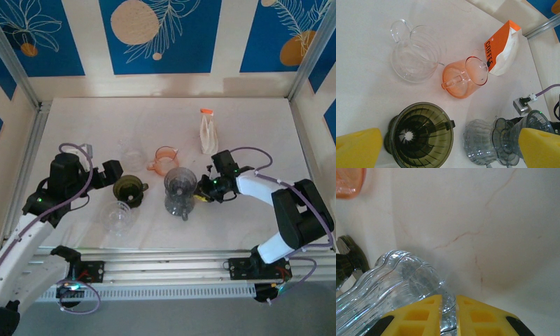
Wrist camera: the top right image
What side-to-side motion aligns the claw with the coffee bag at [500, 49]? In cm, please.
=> Right by 16.7 cm.
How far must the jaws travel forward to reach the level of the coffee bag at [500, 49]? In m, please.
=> ~0.384 m.
